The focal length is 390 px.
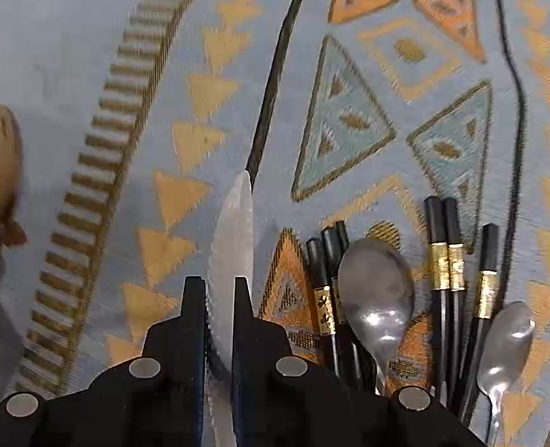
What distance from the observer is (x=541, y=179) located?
169 mm

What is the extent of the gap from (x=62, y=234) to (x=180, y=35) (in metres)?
0.12

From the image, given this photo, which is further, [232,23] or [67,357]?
[232,23]

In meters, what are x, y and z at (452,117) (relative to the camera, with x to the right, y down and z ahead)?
(0.089, -0.049, 0.175)

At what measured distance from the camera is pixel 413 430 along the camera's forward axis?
0.07 meters

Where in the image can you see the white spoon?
[236,242]

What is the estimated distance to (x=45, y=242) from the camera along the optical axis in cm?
17.4

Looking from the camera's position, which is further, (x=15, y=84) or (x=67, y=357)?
(x=15, y=84)

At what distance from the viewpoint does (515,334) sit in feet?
0.52

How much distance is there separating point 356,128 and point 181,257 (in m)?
0.10

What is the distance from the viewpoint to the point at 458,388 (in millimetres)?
153

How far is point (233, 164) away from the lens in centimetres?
17.7

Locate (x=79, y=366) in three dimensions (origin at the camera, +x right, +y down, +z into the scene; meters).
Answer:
(-0.090, 0.071, 0.163)

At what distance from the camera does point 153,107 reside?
0.602 feet

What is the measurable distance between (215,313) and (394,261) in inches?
3.56

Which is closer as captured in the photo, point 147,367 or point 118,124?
point 147,367

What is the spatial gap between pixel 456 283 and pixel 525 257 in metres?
0.04

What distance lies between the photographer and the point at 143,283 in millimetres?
169
